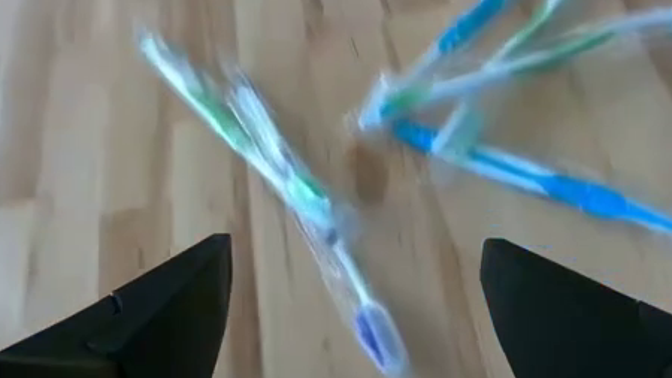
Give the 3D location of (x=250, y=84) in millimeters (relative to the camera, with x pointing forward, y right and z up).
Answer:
(280, -50, 61)

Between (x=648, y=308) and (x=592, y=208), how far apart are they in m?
0.155

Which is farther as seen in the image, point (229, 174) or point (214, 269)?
point (229, 174)

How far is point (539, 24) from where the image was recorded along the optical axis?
26.2cm

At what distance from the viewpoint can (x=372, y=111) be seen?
0.822 ft

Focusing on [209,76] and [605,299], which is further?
[209,76]

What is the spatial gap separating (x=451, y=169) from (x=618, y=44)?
0.115m

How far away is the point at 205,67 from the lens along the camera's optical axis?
0.295 meters

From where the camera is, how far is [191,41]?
30.6 cm

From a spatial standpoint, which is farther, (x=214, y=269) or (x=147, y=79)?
(x=147, y=79)

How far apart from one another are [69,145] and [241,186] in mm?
118

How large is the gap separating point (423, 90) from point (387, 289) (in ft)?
0.347

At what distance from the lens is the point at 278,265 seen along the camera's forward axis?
0.237 meters

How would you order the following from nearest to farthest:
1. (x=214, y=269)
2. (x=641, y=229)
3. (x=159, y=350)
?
(x=159, y=350) < (x=214, y=269) < (x=641, y=229)

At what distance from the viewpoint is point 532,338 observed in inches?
3.44

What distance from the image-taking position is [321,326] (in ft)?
0.731

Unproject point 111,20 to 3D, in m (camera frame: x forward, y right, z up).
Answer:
(0.325, -0.156, 0.117)

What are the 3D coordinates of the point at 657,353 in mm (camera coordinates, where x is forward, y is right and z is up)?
(62, 40, -20)

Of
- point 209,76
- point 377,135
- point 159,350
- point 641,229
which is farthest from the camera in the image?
point 209,76

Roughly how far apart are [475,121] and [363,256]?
8.5 centimetres

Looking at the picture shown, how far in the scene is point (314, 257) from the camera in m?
0.236

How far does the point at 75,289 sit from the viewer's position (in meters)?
0.248

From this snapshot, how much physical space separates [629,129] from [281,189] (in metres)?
0.172
